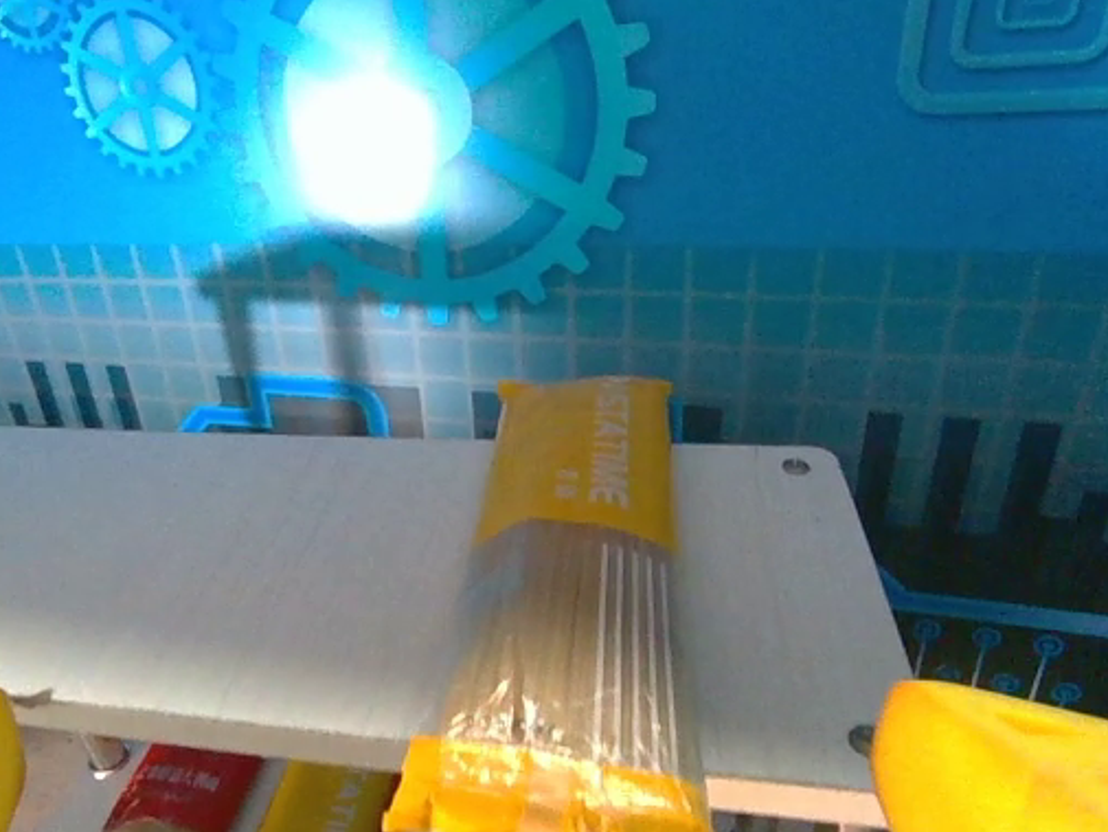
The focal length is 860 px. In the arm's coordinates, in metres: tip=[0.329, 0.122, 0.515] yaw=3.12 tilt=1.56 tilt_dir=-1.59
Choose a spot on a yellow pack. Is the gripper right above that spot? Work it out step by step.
Yellow pack: at (573, 624)
Going straight down, the gripper lands: below the image
Offset right in the image ≈ 0.034 m
Offset up in the image ≈ 0.158 m
Image right, in the arm's axes = (cos(yaw), sin(yaw)) = (cos(3.12), sin(3.12)) = (-1.000, 0.022)
Image up, in the arm's axes = (-sin(yaw), cos(yaw)) = (-0.022, -1.000)
Move = offset right · image right + offset up · image up = 0.034 · (-1.000, 0.022) + 0.158 · (-0.022, -1.000) = (-0.037, -0.157) m
Target = tip + move = (0.329, 0.122) + (-0.037, -0.157) = (0.292, -0.035) m
Length of the move = √((-0.037)² + (-0.157)²) = 0.161 m
Lined up (within 0.02 m)? 0.161 ≥ 0.02, so no
